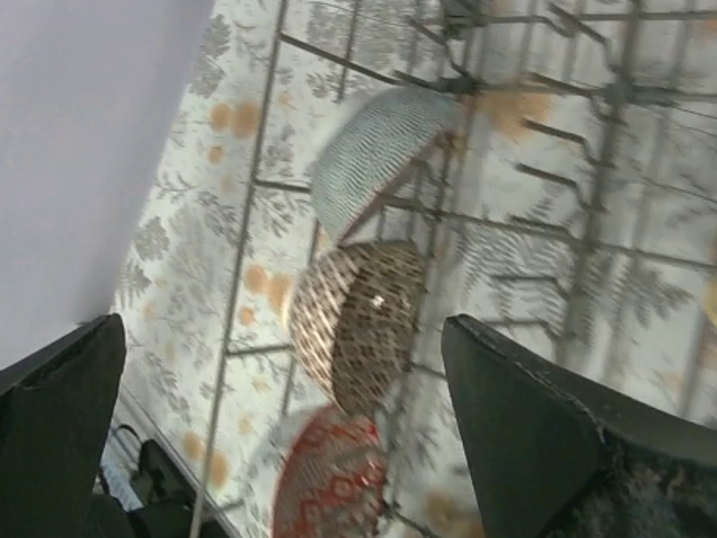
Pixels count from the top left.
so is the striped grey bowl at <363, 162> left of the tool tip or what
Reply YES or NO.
NO
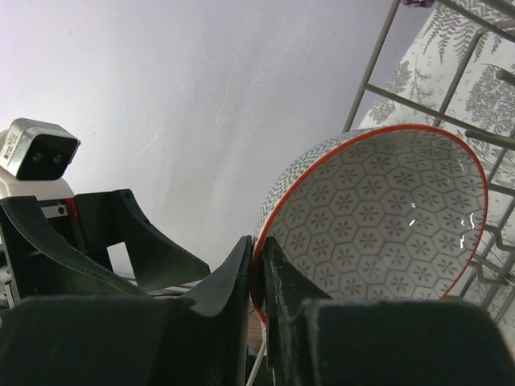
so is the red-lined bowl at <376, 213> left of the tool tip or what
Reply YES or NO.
NO
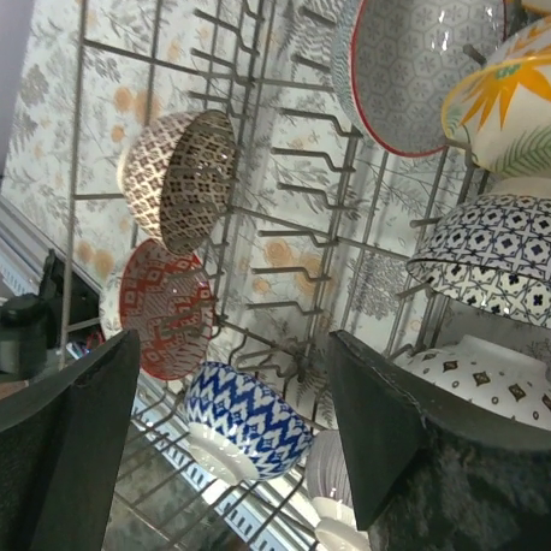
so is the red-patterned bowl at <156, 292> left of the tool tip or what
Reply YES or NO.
YES
